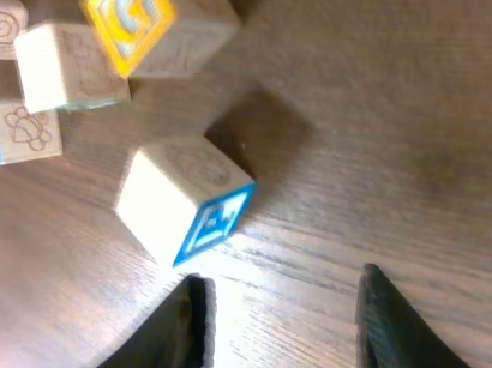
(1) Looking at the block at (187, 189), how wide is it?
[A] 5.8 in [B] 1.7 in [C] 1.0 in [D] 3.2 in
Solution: B
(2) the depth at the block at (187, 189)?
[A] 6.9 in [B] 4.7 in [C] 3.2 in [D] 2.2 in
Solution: B
